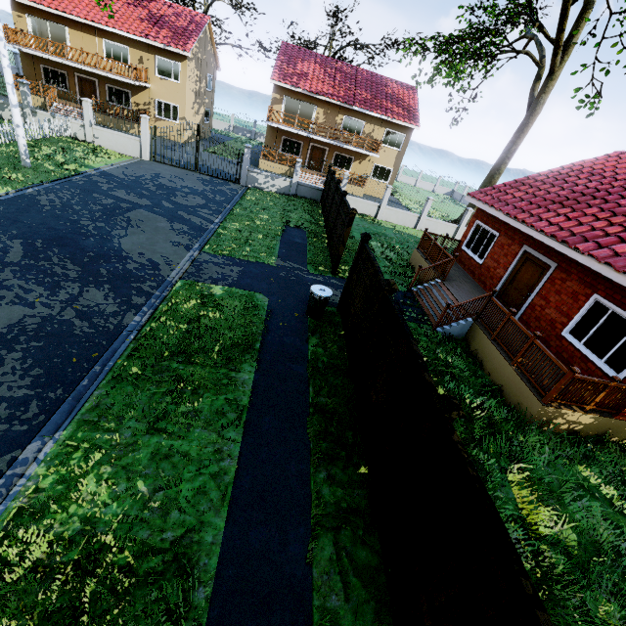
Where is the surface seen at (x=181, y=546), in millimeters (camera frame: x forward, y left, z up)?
(4078, 1714, -3039)

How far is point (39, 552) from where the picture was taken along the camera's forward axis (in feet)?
12.2

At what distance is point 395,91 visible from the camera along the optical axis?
29547 mm

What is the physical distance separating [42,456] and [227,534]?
9.83 feet

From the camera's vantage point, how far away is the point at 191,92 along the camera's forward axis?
28062 millimetres

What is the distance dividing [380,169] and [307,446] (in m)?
30.4

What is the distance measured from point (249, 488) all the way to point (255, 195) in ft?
59.1

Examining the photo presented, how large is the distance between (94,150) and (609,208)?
25.5 m

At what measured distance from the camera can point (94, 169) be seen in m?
16.0

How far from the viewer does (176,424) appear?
5441 mm

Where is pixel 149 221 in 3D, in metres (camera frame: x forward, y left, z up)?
(12.48, 6.53, 3.65)

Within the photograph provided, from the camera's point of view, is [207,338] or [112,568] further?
[207,338]

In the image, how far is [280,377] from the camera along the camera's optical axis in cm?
704

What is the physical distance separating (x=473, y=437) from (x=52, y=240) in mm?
12756

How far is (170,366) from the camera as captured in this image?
21.5ft

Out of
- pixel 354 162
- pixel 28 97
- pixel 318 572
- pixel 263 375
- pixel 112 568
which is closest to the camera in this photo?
pixel 112 568

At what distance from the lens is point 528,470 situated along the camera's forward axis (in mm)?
6266

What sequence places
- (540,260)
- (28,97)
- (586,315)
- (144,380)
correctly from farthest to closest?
(28,97) → (540,260) → (586,315) → (144,380)

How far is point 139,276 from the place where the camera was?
30.0 feet

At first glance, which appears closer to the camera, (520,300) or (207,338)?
(207,338)

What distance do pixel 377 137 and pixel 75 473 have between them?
32.1 meters

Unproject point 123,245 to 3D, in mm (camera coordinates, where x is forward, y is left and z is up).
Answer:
(10344, 6255, 2214)

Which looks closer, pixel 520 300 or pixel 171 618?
pixel 171 618
